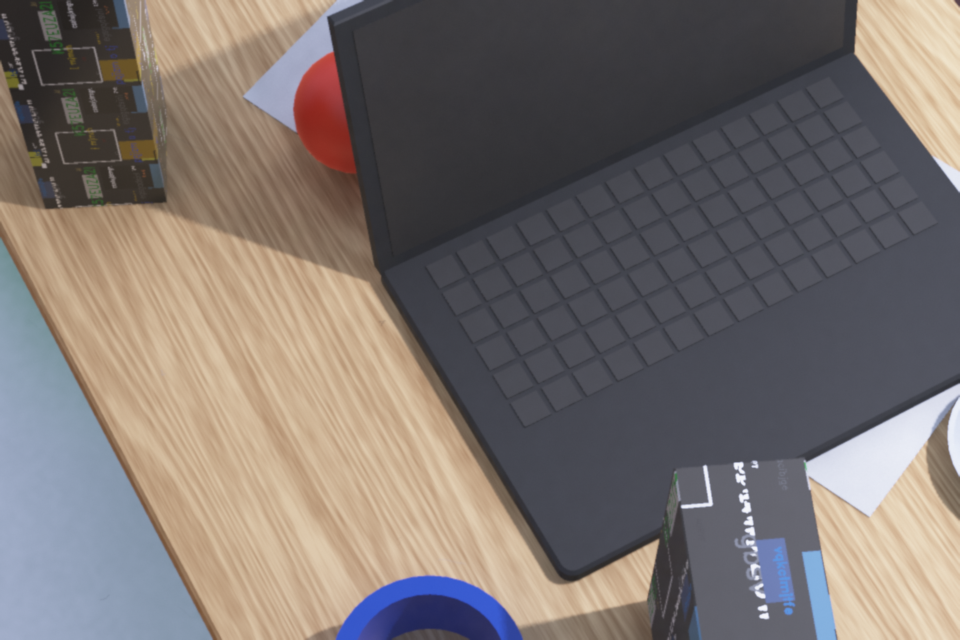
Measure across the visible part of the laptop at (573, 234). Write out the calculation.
True size ≈ 31.0 cm
Edges: (405, 322), (874, 80)
Apparent size = √((874 - 405)² + (322 - 80)²) = 528 px
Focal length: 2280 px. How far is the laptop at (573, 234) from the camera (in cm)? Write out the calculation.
Depth = focal length × true size / apparent size = 2280 × 31.0 / 528 = 133.9 cm
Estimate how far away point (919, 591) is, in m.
1.18
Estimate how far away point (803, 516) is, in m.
1.02
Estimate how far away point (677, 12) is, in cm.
122.0
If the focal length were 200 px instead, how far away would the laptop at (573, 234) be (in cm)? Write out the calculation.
Depth = focal length × true size / apparent size = 200 × 31.0 / 528 = 11.7 cm
